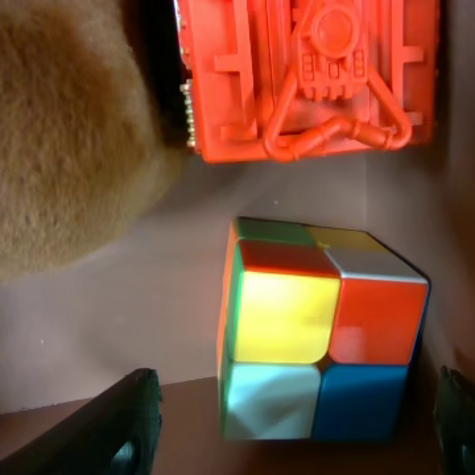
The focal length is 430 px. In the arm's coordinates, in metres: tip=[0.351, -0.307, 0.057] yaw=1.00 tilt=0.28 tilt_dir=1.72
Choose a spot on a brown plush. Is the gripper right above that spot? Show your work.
Brown plush: at (7, 177)
Spot straight below the gripper: (284, 356)
Error right in the picture: about -0.050 m
Error up in the picture: about 0.049 m
Picture right, in the arm's axes = (cos(yaw), sin(yaw)) = (cos(1.00), sin(1.00)) = (0.540, 0.841)
Picture up, in the arm's axes = (-sin(yaw), cos(yaw)) = (-0.841, 0.540)
Move = error right * picture right + error up * picture up = -0.050 * (0.540, 0.841) + 0.049 * (-0.841, 0.540) = (-0.068, -0.016) m
New position = tip + move = (0.351, -0.307) + (-0.068, -0.016) = (0.283, -0.323) m
Length of the move = sqrt((-0.068)^2 + (-0.016)^2) = 0.070 m
Lined up (within 0.02 m)? 0.070 >= 0.02, so no
